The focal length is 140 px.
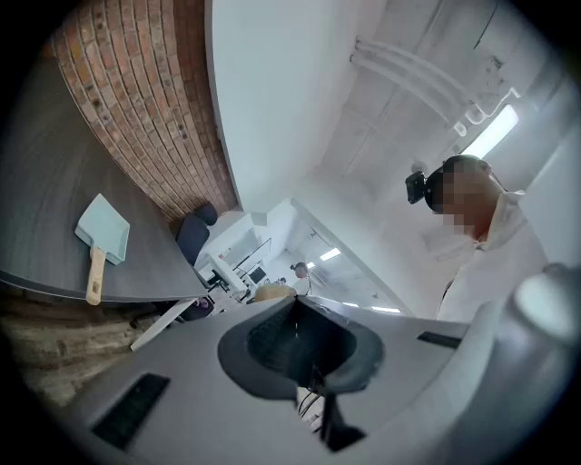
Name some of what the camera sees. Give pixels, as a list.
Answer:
- pan (105,231)

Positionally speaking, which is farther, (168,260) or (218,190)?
(218,190)

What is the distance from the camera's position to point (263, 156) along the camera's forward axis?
1210 mm

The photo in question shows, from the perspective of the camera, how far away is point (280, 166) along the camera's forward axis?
1.561 metres

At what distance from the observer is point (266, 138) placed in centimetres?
104.5

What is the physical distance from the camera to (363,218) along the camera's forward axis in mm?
2341

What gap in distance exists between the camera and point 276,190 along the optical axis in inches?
76.89

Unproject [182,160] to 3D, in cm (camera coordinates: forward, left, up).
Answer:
(73.8, 76.9, 49.3)

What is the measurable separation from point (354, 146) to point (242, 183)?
6.040 ft

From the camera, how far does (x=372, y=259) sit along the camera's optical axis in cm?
211.7

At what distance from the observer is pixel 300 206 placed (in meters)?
2.173

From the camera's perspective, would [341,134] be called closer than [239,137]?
No

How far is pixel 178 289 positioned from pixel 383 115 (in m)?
2.553

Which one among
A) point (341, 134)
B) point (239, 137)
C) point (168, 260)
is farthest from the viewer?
point (341, 134)

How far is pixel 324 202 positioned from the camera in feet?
7.338

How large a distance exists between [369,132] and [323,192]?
120.2 centimetres

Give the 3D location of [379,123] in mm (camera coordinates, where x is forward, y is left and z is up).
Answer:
(1384, -1172, 1462)

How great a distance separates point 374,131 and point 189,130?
2166 millimetres
